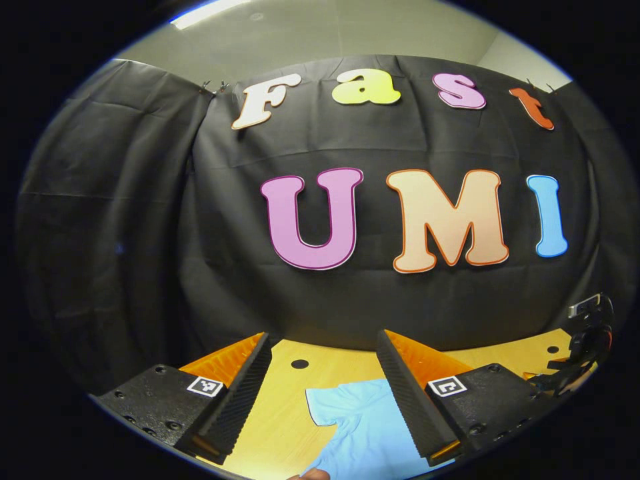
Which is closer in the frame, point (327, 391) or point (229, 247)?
point (327, 391)

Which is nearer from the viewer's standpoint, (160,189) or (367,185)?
(367,185)

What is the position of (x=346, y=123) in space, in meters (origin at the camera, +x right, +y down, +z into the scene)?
(0.077, -0.408, 0.559)

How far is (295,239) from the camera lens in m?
0.592

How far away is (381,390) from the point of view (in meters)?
0.374

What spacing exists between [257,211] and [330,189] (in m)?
0.243

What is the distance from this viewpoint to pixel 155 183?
2.004ft

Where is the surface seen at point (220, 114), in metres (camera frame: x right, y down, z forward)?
(-0.475, -0.673, 0.757)

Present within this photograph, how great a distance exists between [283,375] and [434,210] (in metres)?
0.637

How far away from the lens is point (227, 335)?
2.274 ft

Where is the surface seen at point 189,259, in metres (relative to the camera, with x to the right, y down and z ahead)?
(-0.509, 0.081, 0.713)

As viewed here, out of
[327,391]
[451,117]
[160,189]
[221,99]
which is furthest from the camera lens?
[221,99]

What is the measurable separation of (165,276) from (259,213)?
0.479 meters

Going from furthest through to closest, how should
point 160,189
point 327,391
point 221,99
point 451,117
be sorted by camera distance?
1. point 221,99
2. point 160,189
3. point 451,117
4. point 327,391

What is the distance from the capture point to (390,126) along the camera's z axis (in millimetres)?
518

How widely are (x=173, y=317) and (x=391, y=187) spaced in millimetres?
942

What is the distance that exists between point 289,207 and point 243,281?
0.326 meters

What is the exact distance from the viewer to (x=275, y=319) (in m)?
0.665

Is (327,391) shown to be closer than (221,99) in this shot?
Yes

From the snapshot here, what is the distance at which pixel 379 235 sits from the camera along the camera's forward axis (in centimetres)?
51.9

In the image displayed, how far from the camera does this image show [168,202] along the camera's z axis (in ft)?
2.189

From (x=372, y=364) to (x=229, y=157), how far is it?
0.926m

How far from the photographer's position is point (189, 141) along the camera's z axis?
0.738 meters
